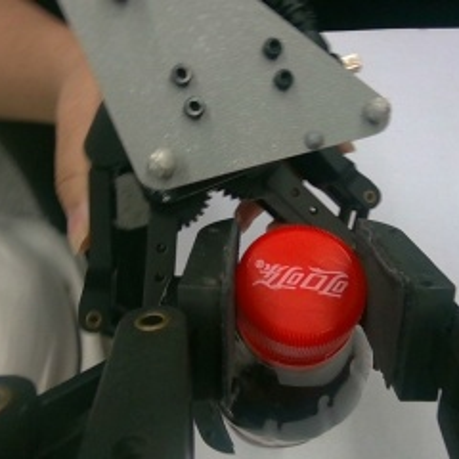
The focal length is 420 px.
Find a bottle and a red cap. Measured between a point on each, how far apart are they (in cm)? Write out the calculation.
Bottle: pixel (303, 360), depth ≈ 9.0 cm
Red cap: pixel (301, 289), depth ≈ 8.8 cm
Difference in the image plane ≈ 1.6 cm
Depth difference = 9.0 - 8.8 = 0.2 cm
Straight-line distance = √(difference in the image plane² + depth difference²) = √(1.6² + 0.2²) = 1.6 cm
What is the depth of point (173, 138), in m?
0.11
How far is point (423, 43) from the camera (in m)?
0.43
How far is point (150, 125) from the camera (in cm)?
10.9
